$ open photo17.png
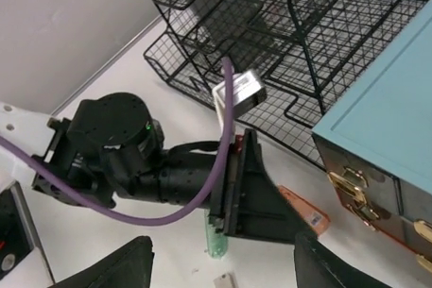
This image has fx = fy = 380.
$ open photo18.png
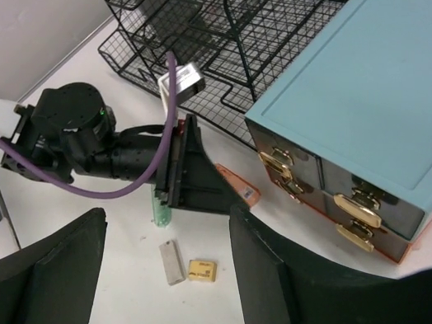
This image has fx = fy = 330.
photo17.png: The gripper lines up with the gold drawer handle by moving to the right.
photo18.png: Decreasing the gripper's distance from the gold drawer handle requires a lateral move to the right.
